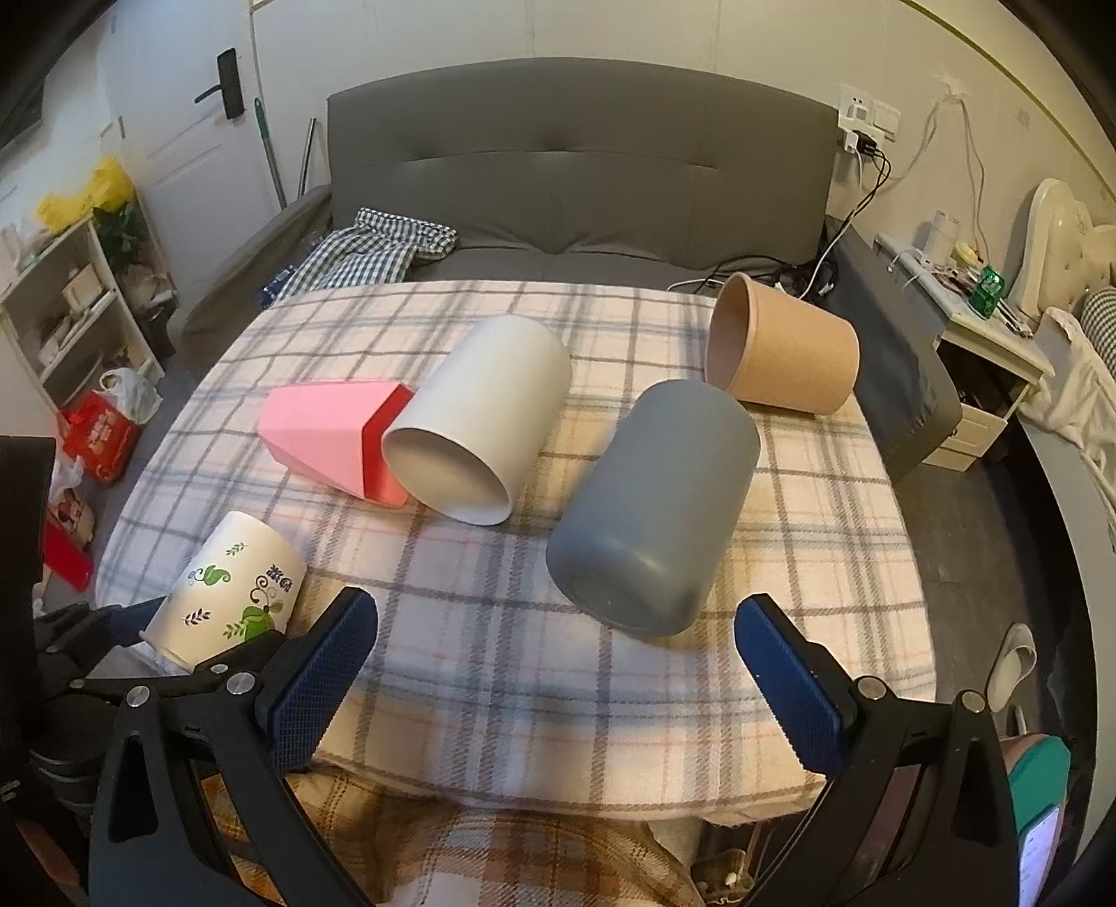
To reach the grey cup @ (x=637, y=546) starting at the white paper cup @ (x=466, y=442), which would be the wrong way to move in the image, left or right? Answer: left
Leave the rightmost of the two items and take the other. Which one gets taken, the white paper cup @ (x=466, y=442) or the grey cup @ (x=637, y=546)? Answer: the white paper cup
